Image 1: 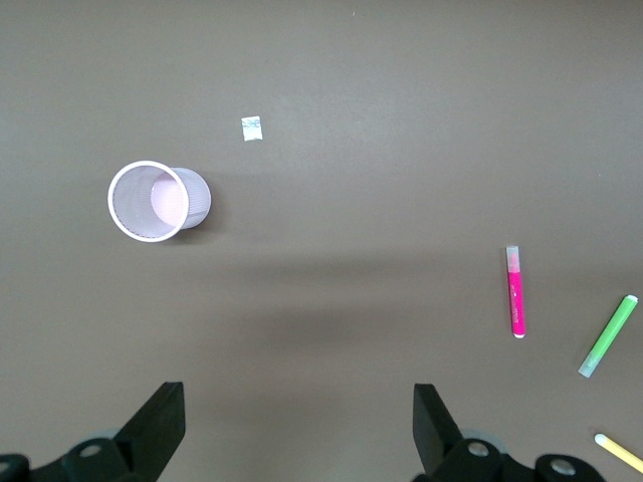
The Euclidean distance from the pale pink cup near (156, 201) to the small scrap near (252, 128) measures 0.16 m.
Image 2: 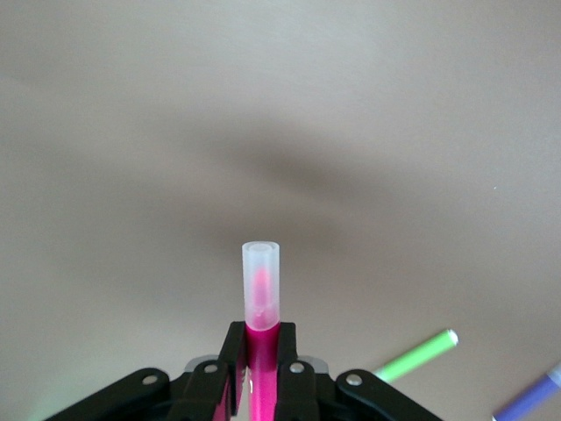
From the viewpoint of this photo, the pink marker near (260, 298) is 0.14 m away.
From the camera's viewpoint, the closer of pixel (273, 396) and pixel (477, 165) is pixel (273, 396).
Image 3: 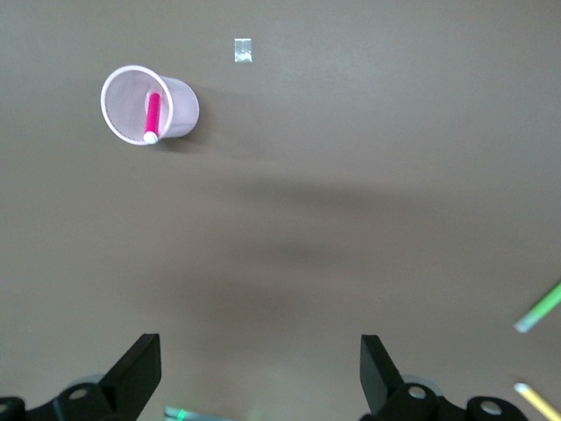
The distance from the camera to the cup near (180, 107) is 0.43 m.
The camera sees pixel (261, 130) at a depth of 0.49 m.
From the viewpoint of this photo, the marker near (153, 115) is 0.42 m away.
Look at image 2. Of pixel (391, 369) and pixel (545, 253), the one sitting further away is pixel (391, 369).
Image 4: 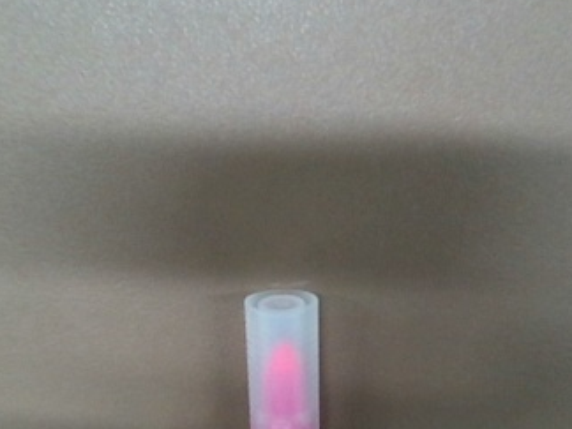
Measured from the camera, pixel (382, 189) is 0.14 m away.
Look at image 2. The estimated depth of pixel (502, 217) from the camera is 0.35 m.
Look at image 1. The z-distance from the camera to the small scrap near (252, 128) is 0.51 m.
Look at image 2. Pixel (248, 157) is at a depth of 0.33 m.
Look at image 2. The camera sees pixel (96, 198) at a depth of 0.35 m.
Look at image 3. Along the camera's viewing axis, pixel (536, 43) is 0.42 m out.
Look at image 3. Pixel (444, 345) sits 0.55 m from the camera.
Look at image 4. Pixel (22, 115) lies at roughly 0.14 m from the camera.
